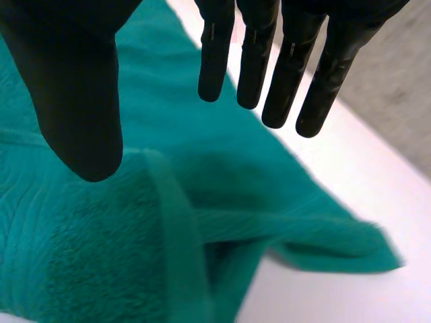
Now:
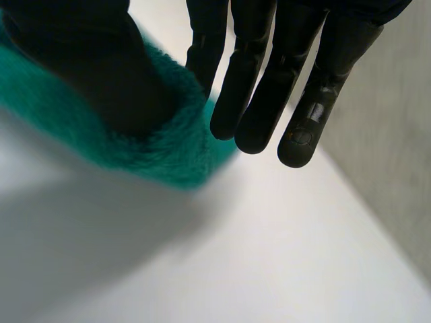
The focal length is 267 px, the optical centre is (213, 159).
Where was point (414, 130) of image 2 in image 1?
out of view
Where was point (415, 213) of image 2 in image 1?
out of view
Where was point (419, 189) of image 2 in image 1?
out of view
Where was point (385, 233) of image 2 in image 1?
out of view
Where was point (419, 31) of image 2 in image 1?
out of view
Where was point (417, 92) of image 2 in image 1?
out of view
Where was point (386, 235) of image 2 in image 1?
out of view
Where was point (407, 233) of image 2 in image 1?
out of view
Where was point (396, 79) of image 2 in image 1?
out of view
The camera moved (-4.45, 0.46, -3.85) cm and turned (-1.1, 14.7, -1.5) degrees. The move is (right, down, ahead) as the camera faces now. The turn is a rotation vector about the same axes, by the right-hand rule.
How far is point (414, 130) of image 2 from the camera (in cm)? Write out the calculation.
Same point in image 1: out of view, so can't triangulate
Depth by eye ≈ 50.8 cm
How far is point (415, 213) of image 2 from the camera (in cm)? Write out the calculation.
Same point in image 1: out of view, so can't triangulate
Depth by eye ≈ 53.1 cm
